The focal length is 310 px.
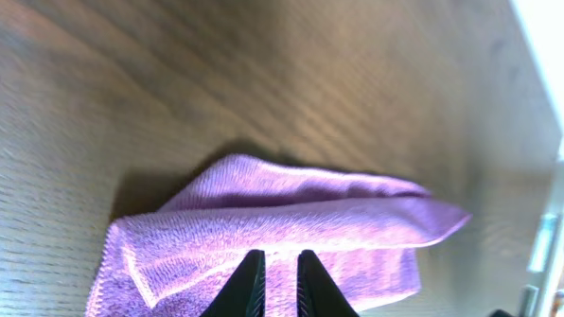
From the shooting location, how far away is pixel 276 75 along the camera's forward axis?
0.207 meters

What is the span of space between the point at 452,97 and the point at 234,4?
30.5 cm

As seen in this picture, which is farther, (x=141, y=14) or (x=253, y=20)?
(x=253, y=20)

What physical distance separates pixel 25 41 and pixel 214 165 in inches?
4.10

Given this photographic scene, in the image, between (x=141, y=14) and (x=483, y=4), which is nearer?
(x=141, y=14)

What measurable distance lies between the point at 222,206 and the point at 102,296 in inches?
3.01

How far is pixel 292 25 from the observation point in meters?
0.209

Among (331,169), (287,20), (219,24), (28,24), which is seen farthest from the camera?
(331,169)

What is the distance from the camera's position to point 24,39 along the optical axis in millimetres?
125

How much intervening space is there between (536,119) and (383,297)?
0.552 meters

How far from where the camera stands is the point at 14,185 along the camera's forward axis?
5.17 inches

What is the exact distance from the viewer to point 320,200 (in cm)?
24.0

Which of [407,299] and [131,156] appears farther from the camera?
[407,299]

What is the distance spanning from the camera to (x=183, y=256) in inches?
6.39

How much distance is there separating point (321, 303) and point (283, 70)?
17.3 cm

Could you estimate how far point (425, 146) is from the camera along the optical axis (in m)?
0.349

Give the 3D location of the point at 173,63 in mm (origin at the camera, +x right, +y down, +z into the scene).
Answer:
(-58, -51, 164)

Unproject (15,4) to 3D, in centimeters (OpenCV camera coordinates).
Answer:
(-10.8, -6.3, 12.2)

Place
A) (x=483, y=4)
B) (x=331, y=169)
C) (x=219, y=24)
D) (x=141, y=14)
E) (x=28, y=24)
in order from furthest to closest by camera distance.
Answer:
(x=483, y=4) > (x=331, y=169) > (x=219, y=24) > (x=141, y=14) > (x=28, y=24)

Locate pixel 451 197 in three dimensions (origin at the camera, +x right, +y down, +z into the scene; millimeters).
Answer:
(231, 53, 418)

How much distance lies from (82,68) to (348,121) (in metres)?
0.192

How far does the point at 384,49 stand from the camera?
0.275 meters

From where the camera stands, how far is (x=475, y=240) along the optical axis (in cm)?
50.6
